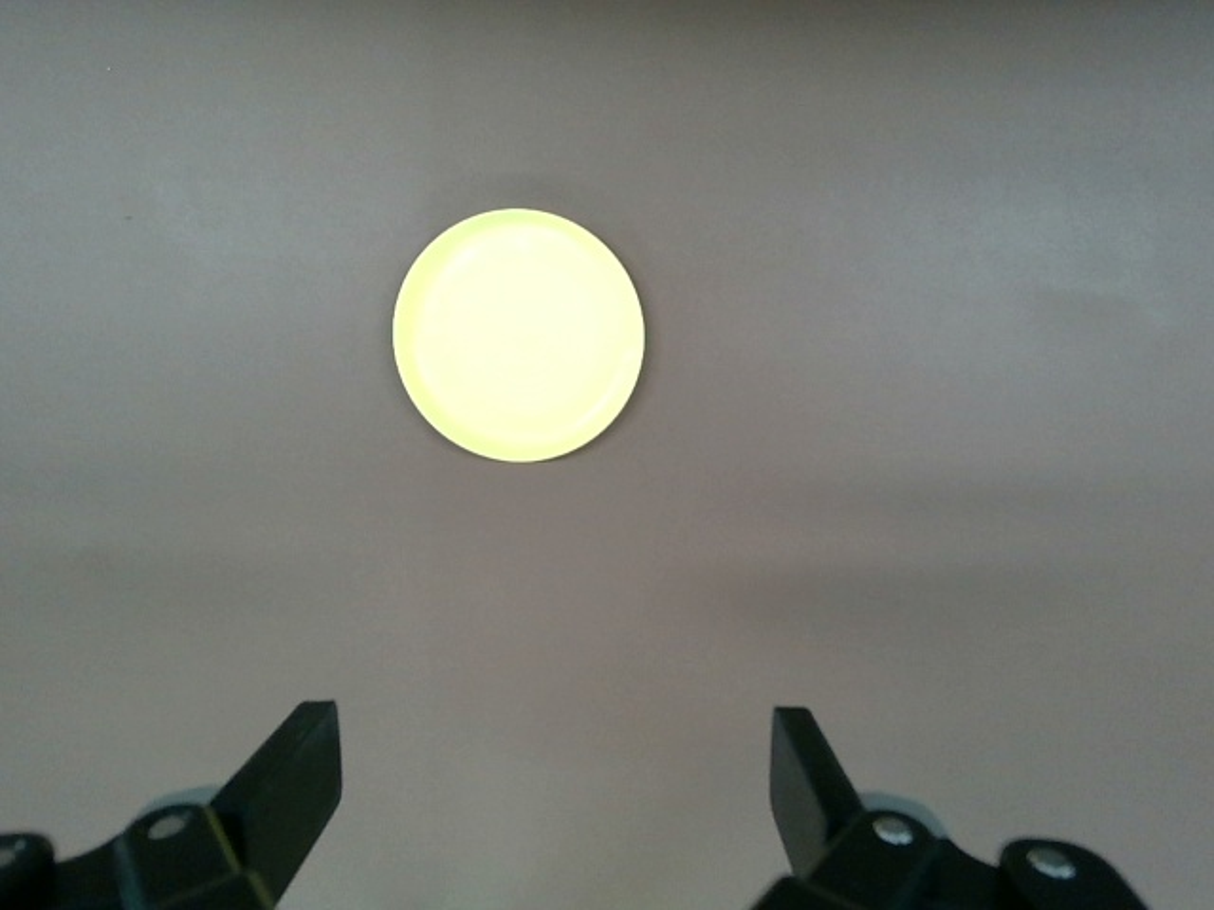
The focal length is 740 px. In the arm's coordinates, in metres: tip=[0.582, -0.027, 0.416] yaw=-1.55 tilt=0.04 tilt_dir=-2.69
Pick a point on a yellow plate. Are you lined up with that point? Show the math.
Yellow plate: pixel (516, 323)
Spot straight below the gripper: (584, 454)
Offset right in the image ~ -0.049 m
Offset up in the image ~ 0.101 m
Image right, in the arm's axes = (cos(yaw), sin(yaw)) = (cos(-1.55), sin(-1.55)) = (0.021, -1.000)
Image up, in the arm's axes = (-sin(yaw), cos(yaw)) = (1.000, 0.021)
Move = offset right * image right + offset up * image up = -0.049 * (0.021, -1.000) + 0.101 * (1.000, 0.021) = (0.100, 0.051) m
Goal = tip + move = (0.582, -0.027) + (0.100, 0.051) = (0.682, 0.024) m
Length of the move = sqrt(0.100**2 + 0.051**2) = 0.112 m
Lined up (within 0.02 m)? 0.112 >= 0.02, so no
